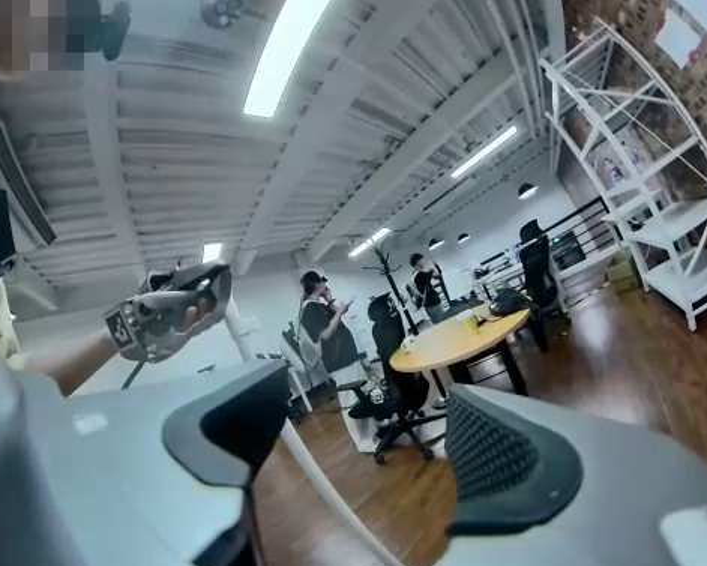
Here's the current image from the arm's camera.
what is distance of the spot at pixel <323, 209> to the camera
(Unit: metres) Around 3.797 m.
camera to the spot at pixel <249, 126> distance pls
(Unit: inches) 65.7 in or so.
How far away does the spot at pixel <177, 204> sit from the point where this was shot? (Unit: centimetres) 212.5 cm.
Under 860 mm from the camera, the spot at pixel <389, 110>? No.
